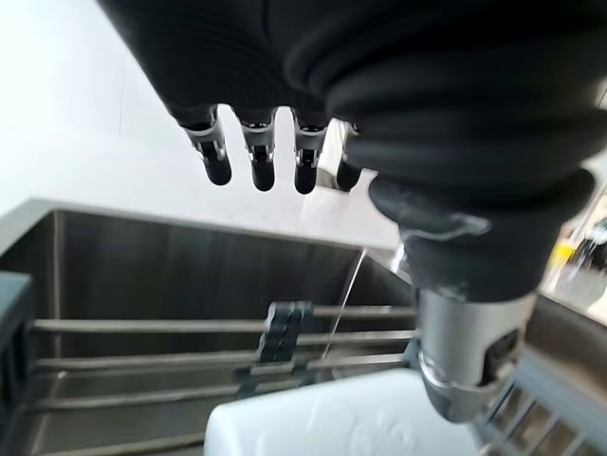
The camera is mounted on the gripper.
In the real scene, point <332, 84> and point <165, 97> are separated by 0.05 m, point to point.
From the look of it, point <332, 84> is 0.06 m from the camera.
Seen from the camera, point <430, 245> lies at a depth of 0.06 m.
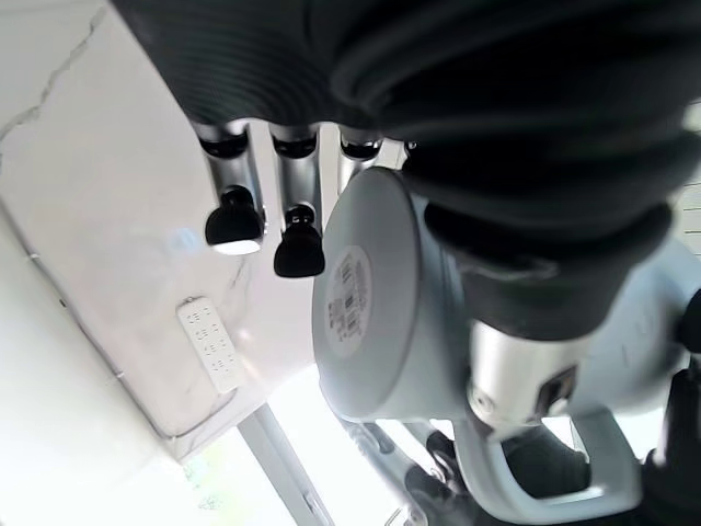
In the real scene, point <241, 31> and point <584, 368> are separated by 0.12 m, point to point.
From the look of it, point <351, 223> is 0.12 m from the camera.
Seen from the camera, point <676, 406> lies at a depth of 0.11 m.
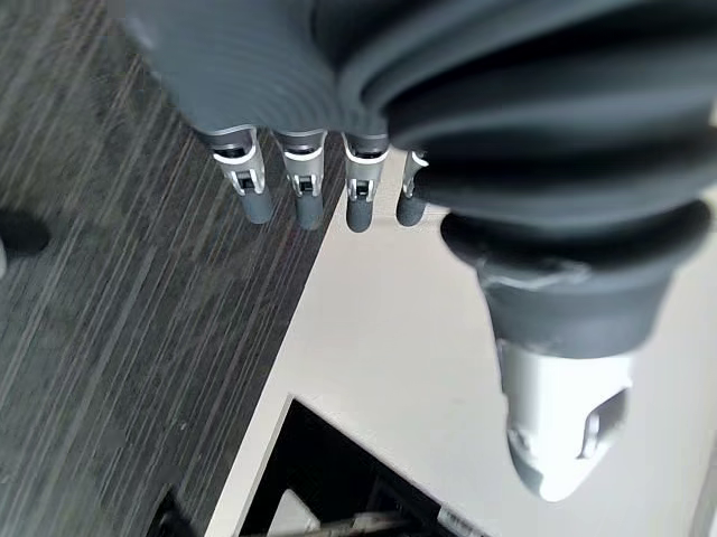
In the real scene, point <365, 424> and point <585, 455> are separated by 0.54 m, point to point.
From the look of it, point <253, 314> is 0.74 m from the camera.
Seen from the camera, point <594, 257> lies at a depth of 0.05 m.
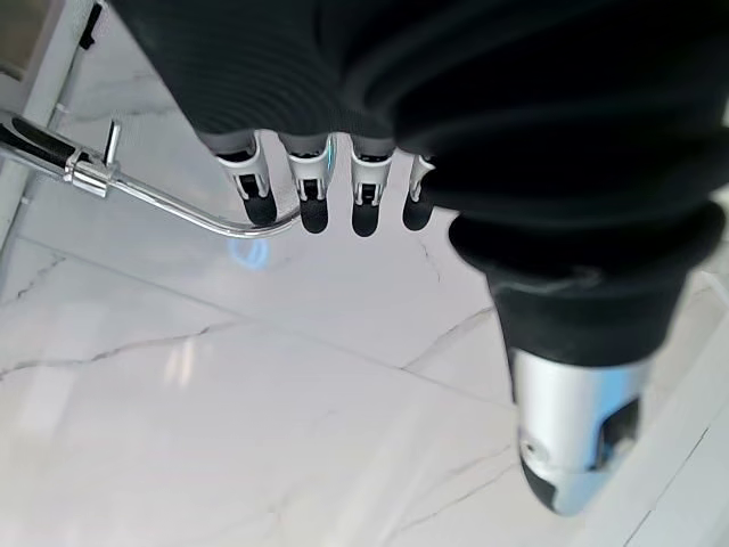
In the real scene, point <25, 527> and point <466, 435> are separated by 0.86 m, point to point.
From the look of it, point <466, 435> is 0.88 m from the camera.
Seen from the camera, point <25, 527> lies at a depth of 0.57 m.
